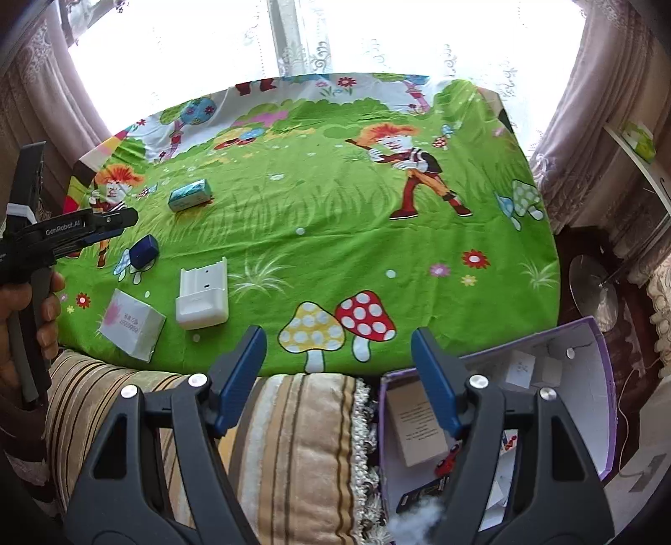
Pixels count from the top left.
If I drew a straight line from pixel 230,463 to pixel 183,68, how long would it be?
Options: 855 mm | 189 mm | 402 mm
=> 855 mm
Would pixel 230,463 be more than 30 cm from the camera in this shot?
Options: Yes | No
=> No
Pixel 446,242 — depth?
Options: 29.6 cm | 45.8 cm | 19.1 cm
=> 29.6 cm
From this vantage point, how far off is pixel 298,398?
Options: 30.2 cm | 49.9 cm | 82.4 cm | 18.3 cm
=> 18.3 cm
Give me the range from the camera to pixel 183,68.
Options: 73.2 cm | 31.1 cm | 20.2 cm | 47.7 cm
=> 47.7 cm
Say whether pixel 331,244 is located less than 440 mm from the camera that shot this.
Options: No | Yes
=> Yes
